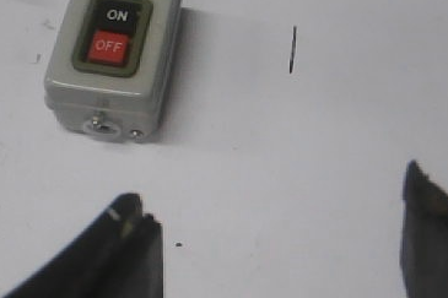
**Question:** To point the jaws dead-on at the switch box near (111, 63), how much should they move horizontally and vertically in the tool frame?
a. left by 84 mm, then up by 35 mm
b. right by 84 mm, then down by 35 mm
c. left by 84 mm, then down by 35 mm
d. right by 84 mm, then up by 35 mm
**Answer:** c

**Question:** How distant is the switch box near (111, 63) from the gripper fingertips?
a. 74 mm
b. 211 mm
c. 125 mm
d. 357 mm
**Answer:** b

